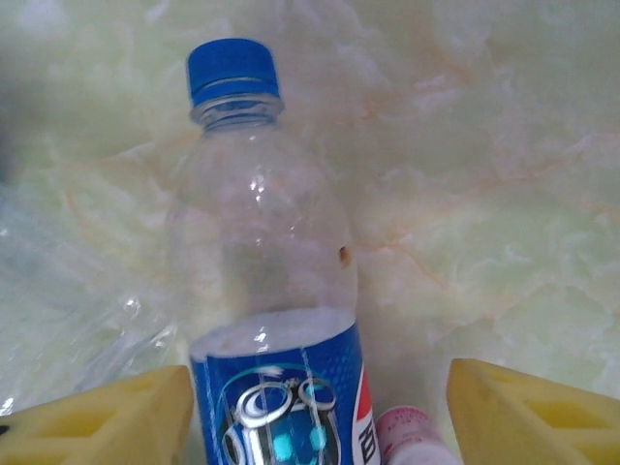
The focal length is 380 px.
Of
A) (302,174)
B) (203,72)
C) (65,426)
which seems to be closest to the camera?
(65,426)

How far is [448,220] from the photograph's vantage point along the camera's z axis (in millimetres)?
162

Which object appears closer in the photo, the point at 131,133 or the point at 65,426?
the point at 65,426

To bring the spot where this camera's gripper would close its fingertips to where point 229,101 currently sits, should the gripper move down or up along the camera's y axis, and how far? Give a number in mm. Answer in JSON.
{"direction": "up", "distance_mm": 78}

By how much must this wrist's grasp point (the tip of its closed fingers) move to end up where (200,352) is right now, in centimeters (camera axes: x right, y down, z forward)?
(-3.6, -0.1, 2.0)

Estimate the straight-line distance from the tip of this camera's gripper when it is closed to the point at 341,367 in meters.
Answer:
0.02

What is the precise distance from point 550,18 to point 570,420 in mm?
166

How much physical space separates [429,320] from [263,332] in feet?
0.28

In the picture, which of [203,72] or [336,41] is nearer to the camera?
[203,72]

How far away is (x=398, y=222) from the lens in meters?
0.16

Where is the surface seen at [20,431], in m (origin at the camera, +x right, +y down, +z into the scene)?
(-0.049, 0.033, 0.063)

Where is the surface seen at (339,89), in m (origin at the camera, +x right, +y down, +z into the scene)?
(0.011, -0.061, 0.161)

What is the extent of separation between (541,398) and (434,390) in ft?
0.33

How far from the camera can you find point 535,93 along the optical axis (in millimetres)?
161

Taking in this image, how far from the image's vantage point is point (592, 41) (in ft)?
0.53

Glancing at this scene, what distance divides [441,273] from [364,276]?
0.03 m

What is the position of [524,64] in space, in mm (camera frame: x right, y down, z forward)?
(91, -73, 161)

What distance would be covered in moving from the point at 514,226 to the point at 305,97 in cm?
10.6

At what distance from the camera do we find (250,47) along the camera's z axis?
119 millimetres

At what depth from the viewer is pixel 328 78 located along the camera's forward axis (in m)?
0.16

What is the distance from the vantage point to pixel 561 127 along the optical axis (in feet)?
0.53

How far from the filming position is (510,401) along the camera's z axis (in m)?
0.07

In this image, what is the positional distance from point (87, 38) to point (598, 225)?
235mm

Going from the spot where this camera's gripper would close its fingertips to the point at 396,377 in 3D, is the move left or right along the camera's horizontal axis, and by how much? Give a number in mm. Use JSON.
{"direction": "right", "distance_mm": 35}

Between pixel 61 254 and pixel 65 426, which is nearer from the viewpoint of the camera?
pixel 65 426

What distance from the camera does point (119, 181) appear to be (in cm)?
16.1

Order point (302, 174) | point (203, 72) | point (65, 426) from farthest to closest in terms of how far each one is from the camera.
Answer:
point (302, 174) > point (203, 72) > point (65, 426)
